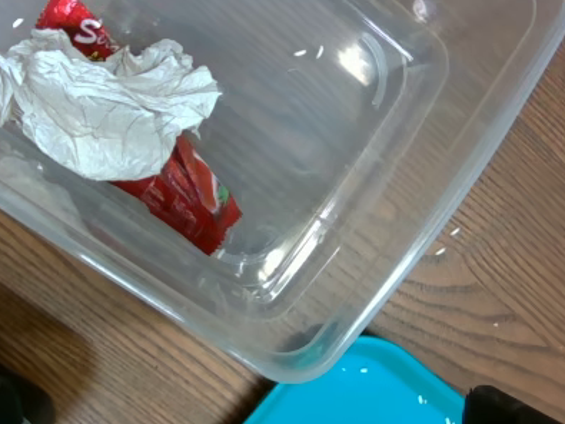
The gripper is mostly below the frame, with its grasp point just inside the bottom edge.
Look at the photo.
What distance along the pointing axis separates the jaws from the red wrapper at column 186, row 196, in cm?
around 14.2 centimeters
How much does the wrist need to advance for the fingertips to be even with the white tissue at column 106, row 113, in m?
around 0.132 meters
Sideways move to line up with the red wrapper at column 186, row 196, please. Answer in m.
left: 0.027 meters
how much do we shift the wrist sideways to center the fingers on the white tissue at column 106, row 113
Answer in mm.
left: 59 millimeters
